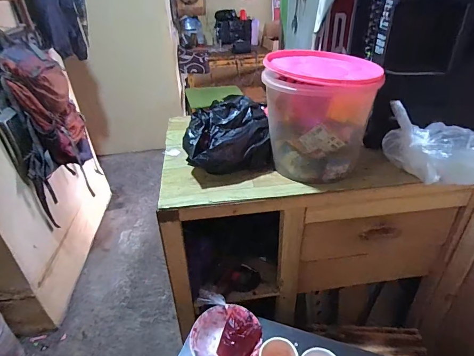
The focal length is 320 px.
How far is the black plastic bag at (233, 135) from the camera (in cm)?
82.2
